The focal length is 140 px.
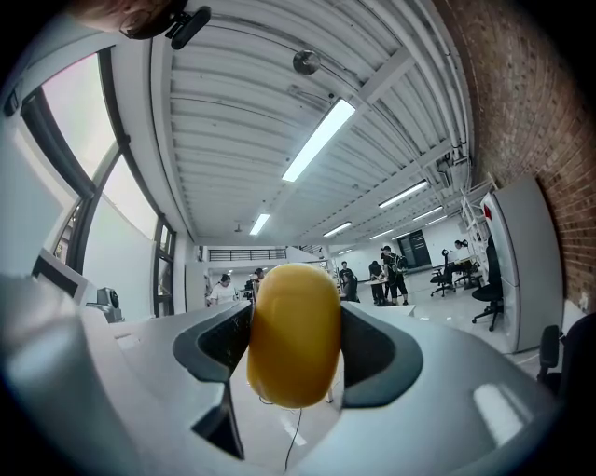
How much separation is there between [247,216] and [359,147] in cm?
255.4

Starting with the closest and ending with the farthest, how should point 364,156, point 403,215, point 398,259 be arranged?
point 364,156 < point 398,259 < point 403,215

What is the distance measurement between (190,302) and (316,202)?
3350 mm

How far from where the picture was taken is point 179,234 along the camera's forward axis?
8.406 feet

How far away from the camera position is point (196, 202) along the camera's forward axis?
2156 millimetres

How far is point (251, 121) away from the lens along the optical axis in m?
1.117

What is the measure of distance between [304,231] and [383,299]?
306.9cm

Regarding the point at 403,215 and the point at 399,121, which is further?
the point at 403,215

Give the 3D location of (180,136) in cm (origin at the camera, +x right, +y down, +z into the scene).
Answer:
(-124.0, -106.8, 101.2)

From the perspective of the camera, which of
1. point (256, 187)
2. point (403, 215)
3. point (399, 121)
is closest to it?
point (399, 121)

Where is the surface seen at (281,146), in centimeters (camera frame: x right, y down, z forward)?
(-20.0, -109.2, 149.2)

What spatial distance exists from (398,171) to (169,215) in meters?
4.280

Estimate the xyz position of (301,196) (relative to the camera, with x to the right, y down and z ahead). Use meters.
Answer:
(0.072, -0.809, 2.634)

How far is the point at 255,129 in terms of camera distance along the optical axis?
3.962 feet

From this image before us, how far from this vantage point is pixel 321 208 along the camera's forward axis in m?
3.258

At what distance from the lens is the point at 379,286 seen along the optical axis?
332.7 centimetres

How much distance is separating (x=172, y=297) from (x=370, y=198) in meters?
4.607

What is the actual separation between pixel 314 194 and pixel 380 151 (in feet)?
4.479

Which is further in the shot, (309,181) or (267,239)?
(267,239)

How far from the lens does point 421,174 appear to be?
225.3cm

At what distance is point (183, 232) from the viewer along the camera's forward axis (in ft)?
8.565

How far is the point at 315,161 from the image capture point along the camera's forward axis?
5.269 feet

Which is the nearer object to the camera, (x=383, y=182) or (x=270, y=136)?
(x=270, y=136)
